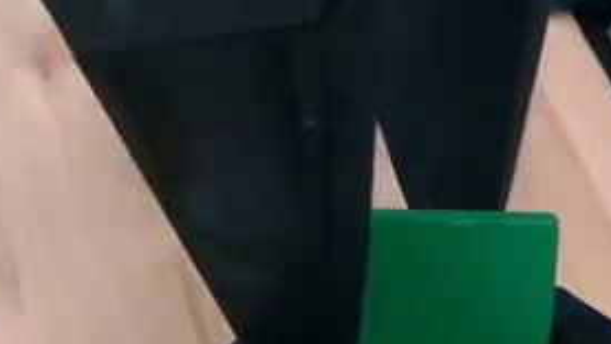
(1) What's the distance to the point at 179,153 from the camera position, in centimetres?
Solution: 7.2
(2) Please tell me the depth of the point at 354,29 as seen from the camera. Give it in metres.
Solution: 0.061
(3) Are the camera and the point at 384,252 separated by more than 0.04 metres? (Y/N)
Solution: Y
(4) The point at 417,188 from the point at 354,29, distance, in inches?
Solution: 2.2
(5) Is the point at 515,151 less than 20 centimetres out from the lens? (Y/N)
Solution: Y
